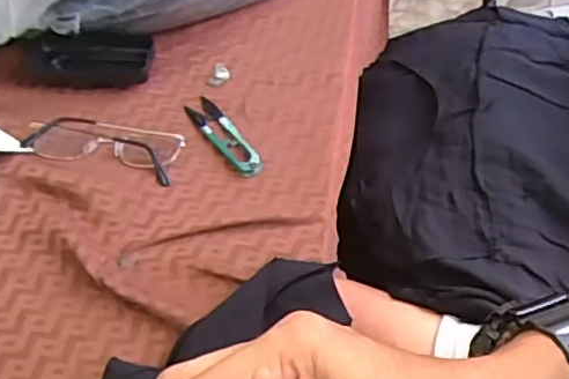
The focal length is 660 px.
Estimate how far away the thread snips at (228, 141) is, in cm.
54.4
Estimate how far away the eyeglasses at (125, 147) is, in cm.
53.1
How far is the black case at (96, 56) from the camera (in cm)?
59.2
